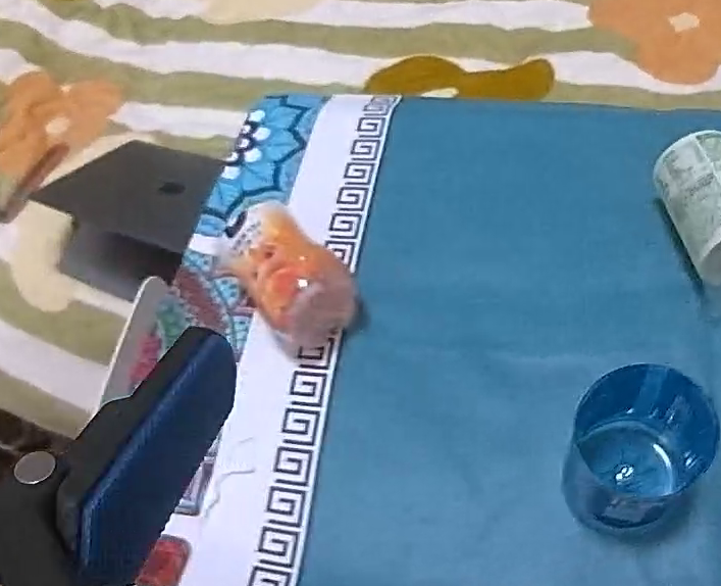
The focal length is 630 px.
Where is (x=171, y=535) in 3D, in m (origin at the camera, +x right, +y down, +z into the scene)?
(-0.116, 0.146, 0.344)

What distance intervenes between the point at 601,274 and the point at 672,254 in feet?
0.17

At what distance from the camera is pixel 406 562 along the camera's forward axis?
317mm

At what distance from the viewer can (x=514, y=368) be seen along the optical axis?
1.200 ft

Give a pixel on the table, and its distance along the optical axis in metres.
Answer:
(509, 265), 0.405 metres

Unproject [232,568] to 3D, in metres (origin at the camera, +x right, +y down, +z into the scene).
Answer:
(-0.078, 0.157, 0.328)

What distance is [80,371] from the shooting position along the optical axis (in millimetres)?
718

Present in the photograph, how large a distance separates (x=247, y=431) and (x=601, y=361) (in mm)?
216

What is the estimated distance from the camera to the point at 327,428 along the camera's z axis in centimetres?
36.8

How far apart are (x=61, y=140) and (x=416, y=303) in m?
0.72

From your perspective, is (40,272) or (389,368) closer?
(389,368)

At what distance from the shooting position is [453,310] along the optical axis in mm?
395

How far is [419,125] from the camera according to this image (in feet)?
1.61

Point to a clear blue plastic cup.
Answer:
[641,465]

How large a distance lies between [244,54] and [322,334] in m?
0.65

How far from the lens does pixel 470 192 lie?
0.44 metres

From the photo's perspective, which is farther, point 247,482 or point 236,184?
point 236,184

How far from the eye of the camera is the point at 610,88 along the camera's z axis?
28.48 inches

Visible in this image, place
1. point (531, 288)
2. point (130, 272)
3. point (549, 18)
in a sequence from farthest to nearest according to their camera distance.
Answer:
point (549, 18) > point (130, 272) > point (531, 288)
